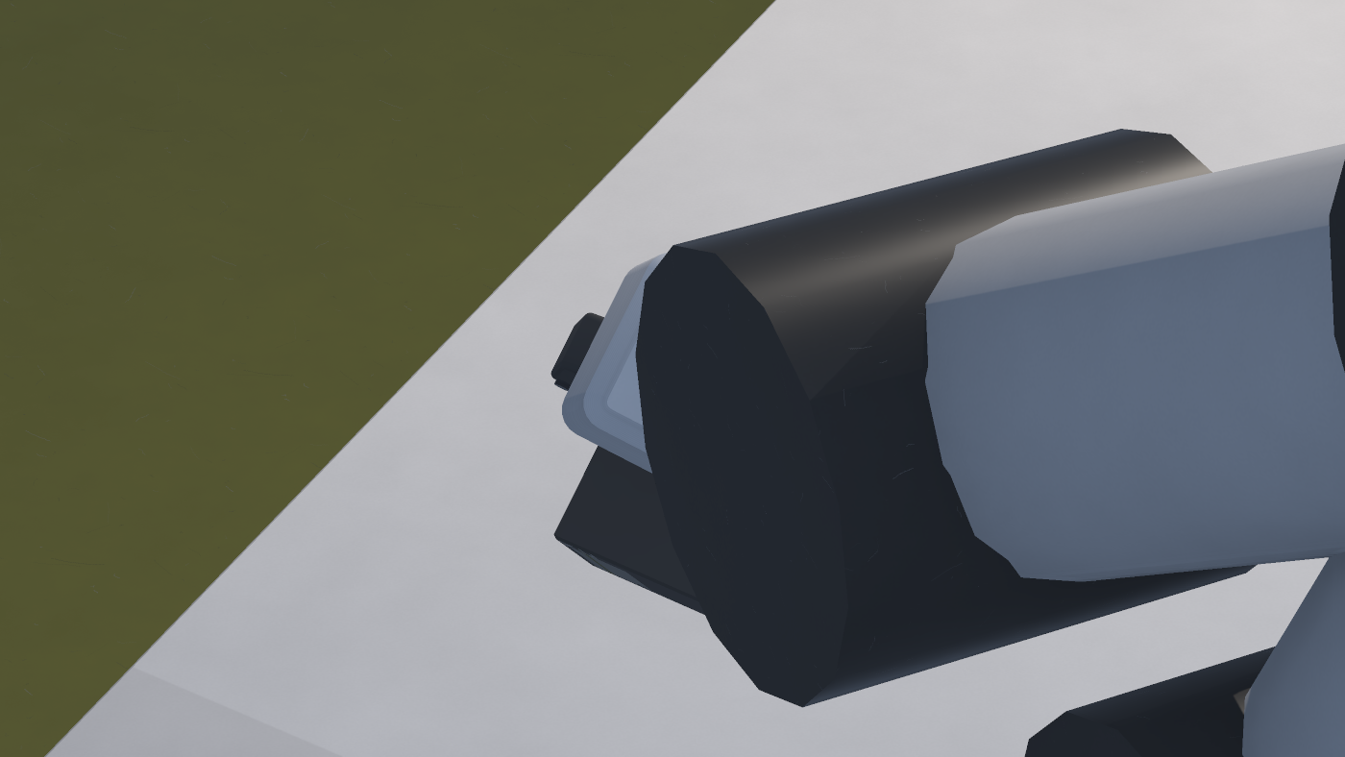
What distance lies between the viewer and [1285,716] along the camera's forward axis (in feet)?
2.995

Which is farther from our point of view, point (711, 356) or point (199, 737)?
point (199, 737)

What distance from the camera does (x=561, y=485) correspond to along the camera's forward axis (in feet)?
4.721

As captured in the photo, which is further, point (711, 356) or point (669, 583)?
point (669, 583)

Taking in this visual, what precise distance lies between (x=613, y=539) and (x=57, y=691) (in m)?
1.268

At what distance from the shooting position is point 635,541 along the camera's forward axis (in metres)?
1.231

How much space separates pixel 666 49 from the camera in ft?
9.913

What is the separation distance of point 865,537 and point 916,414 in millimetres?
27

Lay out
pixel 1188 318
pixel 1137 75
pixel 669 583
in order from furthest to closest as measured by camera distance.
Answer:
pixel 1137 75 > pixel 669 583 > pixel 1188 318

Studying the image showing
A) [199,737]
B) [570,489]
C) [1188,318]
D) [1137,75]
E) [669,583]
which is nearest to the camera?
[1188,318]

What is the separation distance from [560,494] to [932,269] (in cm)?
48.9

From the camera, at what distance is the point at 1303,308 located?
839mm

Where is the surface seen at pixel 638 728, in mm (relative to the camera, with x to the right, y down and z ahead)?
(-10, 102, 1338)

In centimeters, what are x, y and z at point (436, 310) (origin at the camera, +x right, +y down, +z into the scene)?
(-14.1, -4.1, 276.3)

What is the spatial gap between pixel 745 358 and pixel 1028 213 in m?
0.067

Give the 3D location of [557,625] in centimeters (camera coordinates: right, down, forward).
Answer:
(-3.4, 7.4, 137.9)

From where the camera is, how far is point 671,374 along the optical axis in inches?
39.46

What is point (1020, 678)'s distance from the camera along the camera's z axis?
1.357 metres

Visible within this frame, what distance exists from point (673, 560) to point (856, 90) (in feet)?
1.462

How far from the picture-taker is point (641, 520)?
123.3 centimetres

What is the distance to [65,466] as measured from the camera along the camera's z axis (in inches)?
103.54

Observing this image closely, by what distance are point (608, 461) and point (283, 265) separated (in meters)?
1.582
